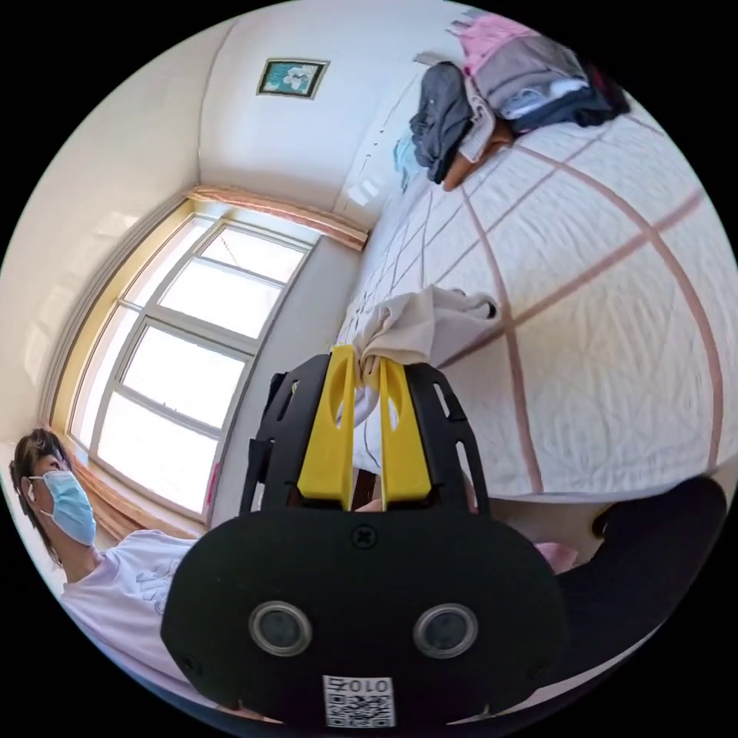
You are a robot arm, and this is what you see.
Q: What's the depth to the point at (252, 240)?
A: 1.88 metres
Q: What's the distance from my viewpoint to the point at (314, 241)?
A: 2.02 metres
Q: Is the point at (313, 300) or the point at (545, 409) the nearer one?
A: the point at (545, 409)
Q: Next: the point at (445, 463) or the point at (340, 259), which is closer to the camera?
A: the point at (445, 463)
